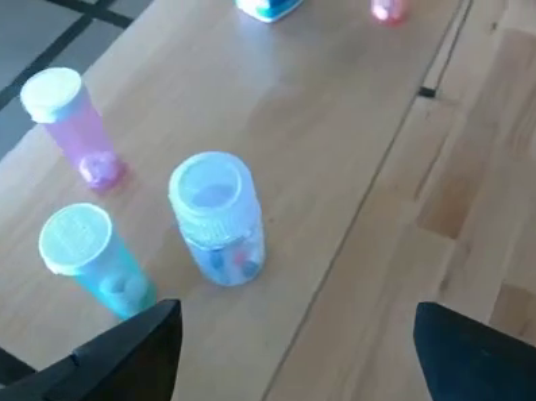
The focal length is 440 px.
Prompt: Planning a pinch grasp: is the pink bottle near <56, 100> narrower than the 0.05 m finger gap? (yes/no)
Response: yes

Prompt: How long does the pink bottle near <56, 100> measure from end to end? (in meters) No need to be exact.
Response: 0.06

